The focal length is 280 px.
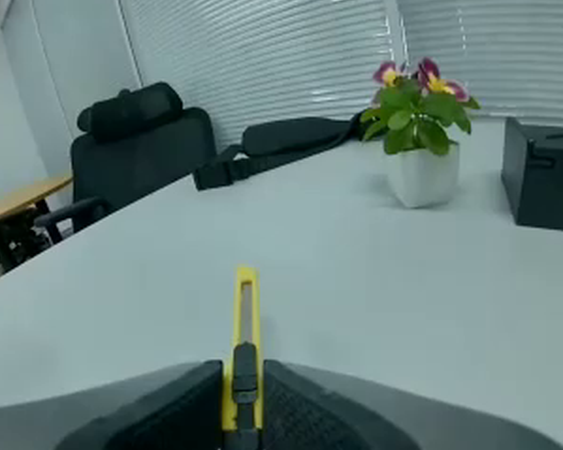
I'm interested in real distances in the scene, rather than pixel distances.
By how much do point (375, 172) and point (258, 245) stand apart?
0.783ft

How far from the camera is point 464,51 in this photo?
1.914 ft

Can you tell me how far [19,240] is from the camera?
1359mm

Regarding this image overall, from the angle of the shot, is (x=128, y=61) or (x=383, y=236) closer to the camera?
(x=383, y=236)

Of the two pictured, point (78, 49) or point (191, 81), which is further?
point (78, 49)

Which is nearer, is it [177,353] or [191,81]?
[177,353]

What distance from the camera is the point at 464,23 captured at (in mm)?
550

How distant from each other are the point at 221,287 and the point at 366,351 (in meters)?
0.128

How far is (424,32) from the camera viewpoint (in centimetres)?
60.7

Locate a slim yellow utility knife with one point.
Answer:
(241,347)

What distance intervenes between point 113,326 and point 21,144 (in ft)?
10.737

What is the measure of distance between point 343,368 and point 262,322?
0.064 metres

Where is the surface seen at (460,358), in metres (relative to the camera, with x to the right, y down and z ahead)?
(0.098, 0.071, 0.135)

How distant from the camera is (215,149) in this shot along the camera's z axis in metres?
1.018

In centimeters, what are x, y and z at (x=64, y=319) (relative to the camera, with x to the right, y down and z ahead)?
(-20.2, 9.1, 21.6)

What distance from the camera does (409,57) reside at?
2.149 ft

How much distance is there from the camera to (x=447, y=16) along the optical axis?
560 millimetres

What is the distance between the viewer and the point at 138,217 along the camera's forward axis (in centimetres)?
43.9
